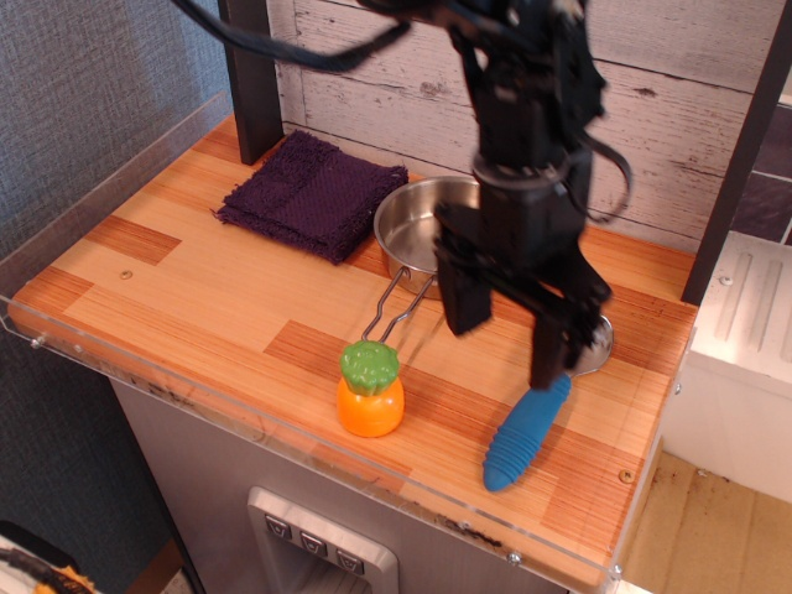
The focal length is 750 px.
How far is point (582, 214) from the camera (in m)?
0.345
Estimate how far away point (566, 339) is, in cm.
33.3
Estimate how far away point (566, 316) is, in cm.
32.7
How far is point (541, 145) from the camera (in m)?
0.297
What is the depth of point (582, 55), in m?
0.280
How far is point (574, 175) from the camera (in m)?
0.325
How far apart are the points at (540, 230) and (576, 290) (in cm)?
3.1
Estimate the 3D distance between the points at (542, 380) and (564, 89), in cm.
14.0
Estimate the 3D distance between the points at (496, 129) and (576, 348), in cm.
11.9
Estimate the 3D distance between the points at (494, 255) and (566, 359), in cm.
6.6
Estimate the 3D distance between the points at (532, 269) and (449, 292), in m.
0.060
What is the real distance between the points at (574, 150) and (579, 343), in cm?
9.3
